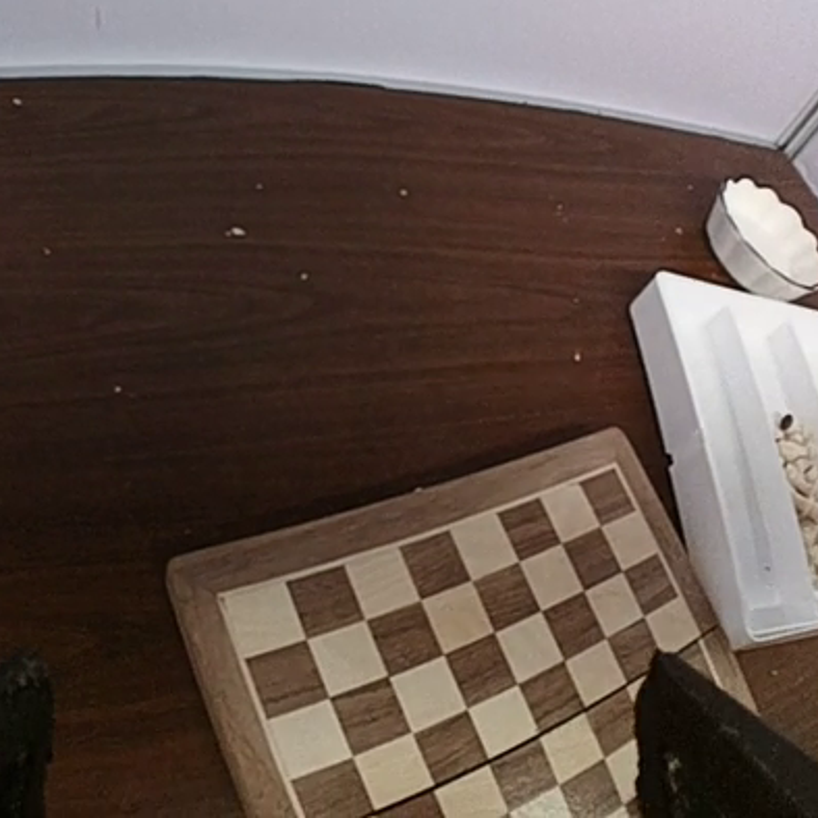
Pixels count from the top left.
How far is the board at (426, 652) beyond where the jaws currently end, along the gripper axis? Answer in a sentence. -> The forward offset of the board at (426, 652) from the gripper's fingertips along the approach axis is 16.0 centimetres.
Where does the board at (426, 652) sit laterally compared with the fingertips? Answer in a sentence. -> The left/right displacement of the board at (426, 652) relative to the tool tip is 3.9 centimetres to the right.
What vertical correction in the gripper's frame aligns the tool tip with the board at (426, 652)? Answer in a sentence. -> In the gripper frame, the vertical correction needed to align with the board at (426, 652) is 17.8 centimetres down.
